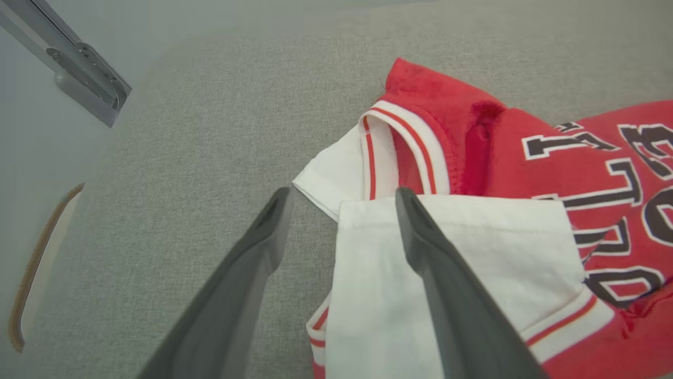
> Do you think the spot at x=347, y=317 or the spot at x=369, y=166 is closer to the camera?
the spot at x=347, y=317
> what is distance of the spot at x=572, y=231 to the camera
A rough figure will do.
12 centimetres
> Is the spot at x=536, y=312 further back in the scene than the spot at x=110, y=38? True or false?
false
> Based on this photo, what's the distance between the spot at x=71, y=255 and the spot at x=536, y=312? A rough figure will do.
32 centimetres
> Which object lies further away from the lens, the spot at x=71, y=255 or the spot at x=547, y=196?
the spot at x=71, y=255
> I'm wondering how far the spot at x=369, y=166 is from the spot at x=110, y=38. A rough figure will do.
77 centimetres
> Could you tell me how far apart the spot at x=572, y=231 and the spot at x=547, y=196 really are? A rough figure will do.
2 centimetres
